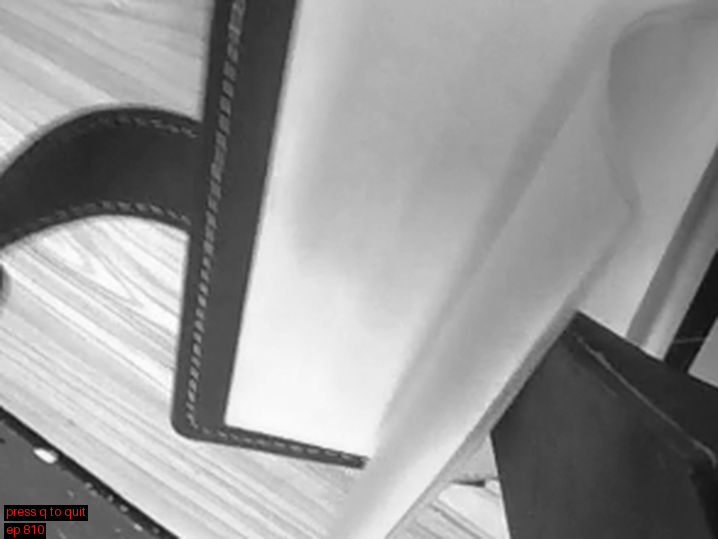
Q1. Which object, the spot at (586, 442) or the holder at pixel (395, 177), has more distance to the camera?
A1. I'd go with the holder at pixel (395, 177).

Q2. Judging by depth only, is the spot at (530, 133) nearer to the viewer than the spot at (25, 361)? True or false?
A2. true

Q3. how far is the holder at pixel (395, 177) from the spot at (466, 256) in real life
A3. Roughly 1.6 cm.

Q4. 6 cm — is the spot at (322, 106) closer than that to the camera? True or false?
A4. false

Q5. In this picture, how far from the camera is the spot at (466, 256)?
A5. 15.2 cm, roughly.

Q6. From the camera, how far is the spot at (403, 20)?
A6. The camera is 13.4 cm from the spot at (403, 20).

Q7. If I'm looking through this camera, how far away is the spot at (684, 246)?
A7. Around 16.2 cm.

